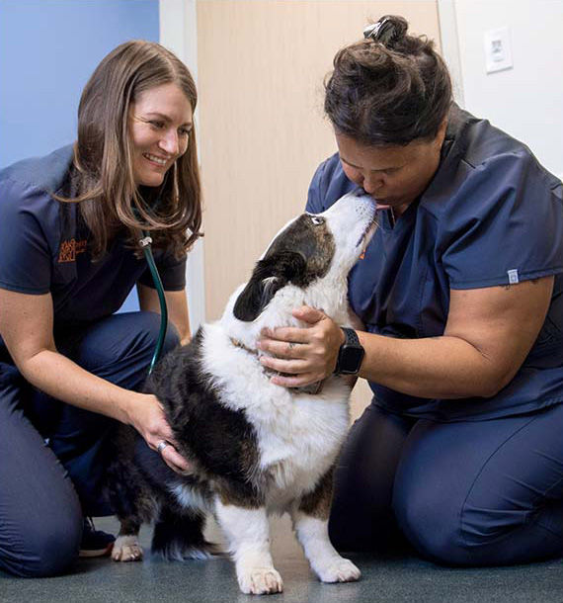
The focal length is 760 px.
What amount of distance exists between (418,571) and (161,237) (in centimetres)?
99

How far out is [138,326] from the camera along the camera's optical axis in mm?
1972

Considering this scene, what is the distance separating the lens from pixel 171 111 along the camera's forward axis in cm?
177

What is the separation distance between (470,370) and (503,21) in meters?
1.64

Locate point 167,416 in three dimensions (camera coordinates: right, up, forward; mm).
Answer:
(-240, -242, 1590)

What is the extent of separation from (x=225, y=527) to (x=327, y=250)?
1.93 ft

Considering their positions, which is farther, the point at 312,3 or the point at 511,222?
the point at 312,3

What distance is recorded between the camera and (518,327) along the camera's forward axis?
1.49 meters

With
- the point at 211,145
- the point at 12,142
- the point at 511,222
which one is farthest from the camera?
the point at 211,145

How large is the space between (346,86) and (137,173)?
0.59 meters

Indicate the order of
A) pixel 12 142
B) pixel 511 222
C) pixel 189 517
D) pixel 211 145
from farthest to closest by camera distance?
pixel 211 145 > pixel 12 142 > pixel 189 517 > pixel 511 222

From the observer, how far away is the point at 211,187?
3723 millimetres

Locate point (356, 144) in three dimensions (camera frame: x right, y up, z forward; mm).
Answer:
(147, 309, 1488)

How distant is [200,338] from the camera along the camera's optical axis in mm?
1659

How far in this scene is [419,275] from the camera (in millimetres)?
1646

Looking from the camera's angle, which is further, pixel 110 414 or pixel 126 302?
pixel 126 302

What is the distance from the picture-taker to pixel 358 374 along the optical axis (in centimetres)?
145

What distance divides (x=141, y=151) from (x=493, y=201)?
32.2 inches

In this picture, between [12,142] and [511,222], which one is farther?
[12,142]

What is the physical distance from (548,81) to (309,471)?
1707 mm

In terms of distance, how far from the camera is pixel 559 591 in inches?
49.5

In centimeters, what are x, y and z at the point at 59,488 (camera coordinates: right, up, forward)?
(-49, -42, 168)

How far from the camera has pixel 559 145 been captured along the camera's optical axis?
2.48 meters
